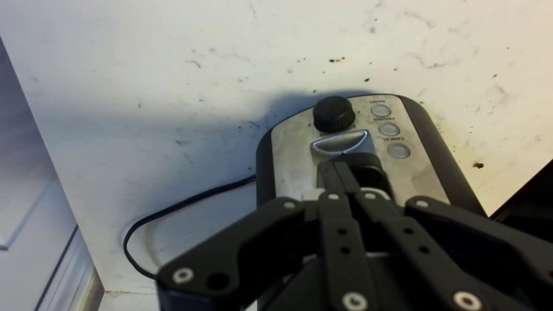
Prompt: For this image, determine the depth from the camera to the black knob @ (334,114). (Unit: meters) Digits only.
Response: 0.211

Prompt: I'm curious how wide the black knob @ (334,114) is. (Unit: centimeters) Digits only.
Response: 2.7

